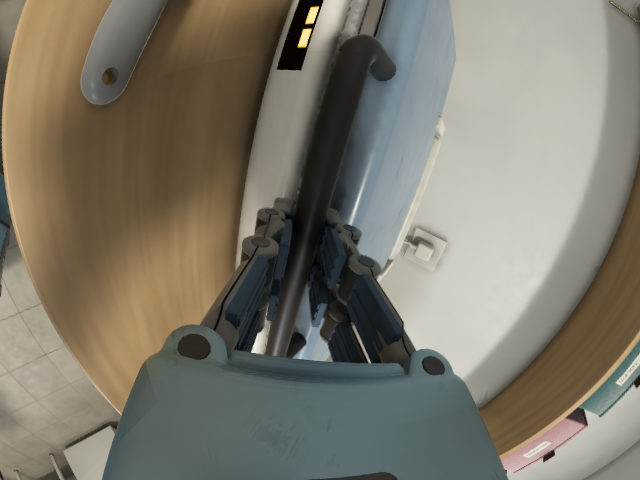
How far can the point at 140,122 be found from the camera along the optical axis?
11.1 centimetres

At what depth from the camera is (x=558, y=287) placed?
368 mm

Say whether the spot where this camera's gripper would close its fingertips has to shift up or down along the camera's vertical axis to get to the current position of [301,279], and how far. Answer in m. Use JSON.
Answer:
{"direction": "down", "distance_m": 0.018}

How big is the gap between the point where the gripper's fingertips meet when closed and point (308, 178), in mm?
48

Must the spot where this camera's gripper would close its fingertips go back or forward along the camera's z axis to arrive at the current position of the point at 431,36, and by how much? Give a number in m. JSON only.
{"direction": "back", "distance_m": 0.021}

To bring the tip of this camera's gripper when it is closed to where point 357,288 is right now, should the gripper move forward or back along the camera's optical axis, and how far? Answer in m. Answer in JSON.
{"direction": "back", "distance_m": 0.053}

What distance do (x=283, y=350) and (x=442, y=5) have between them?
32.7 centimetres

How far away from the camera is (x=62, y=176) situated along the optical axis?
3.10 inches

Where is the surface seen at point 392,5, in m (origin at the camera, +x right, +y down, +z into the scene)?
(0.049, -0.159, 0.103)

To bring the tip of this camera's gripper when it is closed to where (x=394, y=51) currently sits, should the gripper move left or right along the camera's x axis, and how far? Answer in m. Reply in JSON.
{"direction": "right", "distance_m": 0.059}

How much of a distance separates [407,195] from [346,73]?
0.762ft

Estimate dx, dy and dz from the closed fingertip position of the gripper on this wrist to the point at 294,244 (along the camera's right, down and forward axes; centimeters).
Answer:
(-0.2, -0.3, -1.6)

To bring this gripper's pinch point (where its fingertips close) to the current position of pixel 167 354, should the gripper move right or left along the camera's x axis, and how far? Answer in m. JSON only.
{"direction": "left", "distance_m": 0.020}

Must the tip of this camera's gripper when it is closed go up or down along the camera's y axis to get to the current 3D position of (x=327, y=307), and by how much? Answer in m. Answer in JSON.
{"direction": "down", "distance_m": 0.031}

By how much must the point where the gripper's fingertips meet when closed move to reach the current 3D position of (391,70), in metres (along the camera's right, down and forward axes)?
(0.054, -0.106, -0.034)

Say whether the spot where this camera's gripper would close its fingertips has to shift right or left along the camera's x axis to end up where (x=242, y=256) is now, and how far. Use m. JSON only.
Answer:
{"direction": "left", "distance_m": 0.019}

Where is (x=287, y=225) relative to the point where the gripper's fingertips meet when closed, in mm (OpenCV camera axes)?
(-4, -12, -32)

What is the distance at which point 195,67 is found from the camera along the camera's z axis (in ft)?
0.396

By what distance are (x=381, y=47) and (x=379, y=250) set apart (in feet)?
0.755

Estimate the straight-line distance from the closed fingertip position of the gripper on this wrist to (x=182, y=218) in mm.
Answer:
108
